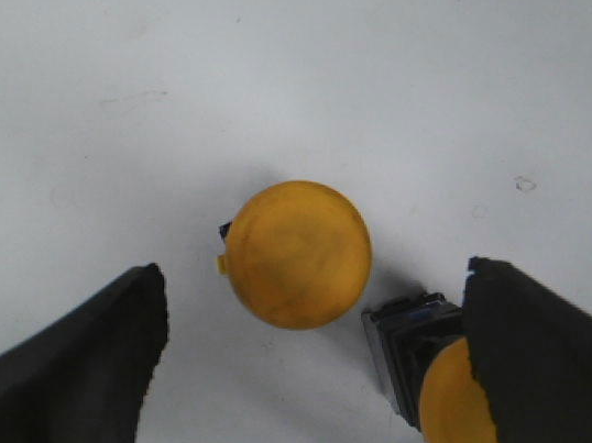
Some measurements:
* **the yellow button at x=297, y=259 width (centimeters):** 3.8
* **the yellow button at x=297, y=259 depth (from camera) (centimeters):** 13.8
